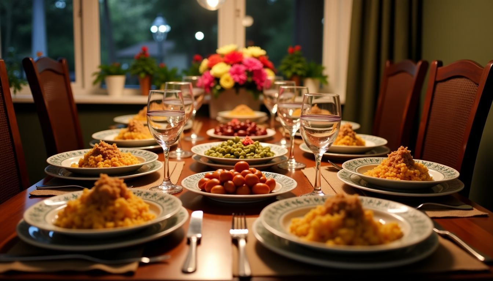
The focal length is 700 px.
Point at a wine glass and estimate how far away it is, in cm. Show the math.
Position in the image: (319, 127)
Edge pixels: (315, 194), (321, 94)
Size in pixels = √((321 - 315)² + (194 - 94)²) = 100 px
Real size ≈ 18.6 cm
Depth = focal length × real size / size in pixels = 700 × 18.6 / 100 = 130.2 cm
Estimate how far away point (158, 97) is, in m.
1.375
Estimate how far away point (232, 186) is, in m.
1.260
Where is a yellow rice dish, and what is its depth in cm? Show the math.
Position in the image: (343, 224)
Edge pixels: (291, 220), (402, 232)
Size in pixels = √((402 - 291)² + (232 - 220)²) = 112 px
Real size ≈ 16.2 cm
Depth = focal length × real size / size in pixels = 700 × 16.2 / 112 = 101.2 cm
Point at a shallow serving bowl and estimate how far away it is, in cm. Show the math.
Position in the image: (379, 207)
Edge pixels: (259, 217), (432, 228)
Size in pixels = √((432 - 259)² + (228 - 217)²) = 173 px
Real size ≈ 27.3 cm
Depth = focal length × real size / size in pixels = 700 × 27.3 / 173 = 110.5 cm
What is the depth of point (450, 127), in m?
1.846
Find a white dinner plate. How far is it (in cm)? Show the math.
Position in the image: (343, 259)
Edge pixels: (256, 238), (432, 253)
Size in pixels = √((432 - 256)² + (253 - 238)²) = 177 px
Real size ≈ 25.4 cm
Depth = focal length × real size / size in pixels = 700 × 25.4 / 177 = 100.5 cm
